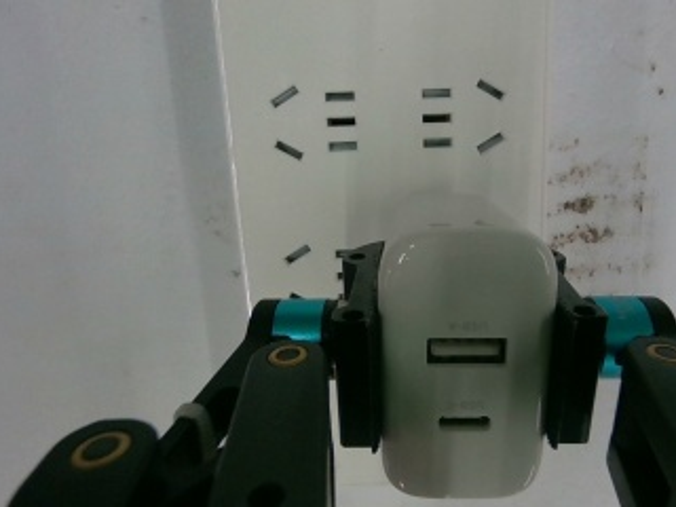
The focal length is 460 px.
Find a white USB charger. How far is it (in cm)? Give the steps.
Pixel: (467, 366)
Endpoints: (383, 362), (548, 362)
Size in pixels = 548 - 383 = 165 px
Actual size ≈ 2.9 cm
Distance from the camera = focal length × actual size / size in pixels = 460 × 2.9 / 165 = 8.1 cm
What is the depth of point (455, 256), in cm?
7.5
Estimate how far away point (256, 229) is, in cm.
12.6
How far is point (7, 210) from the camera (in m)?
0.151
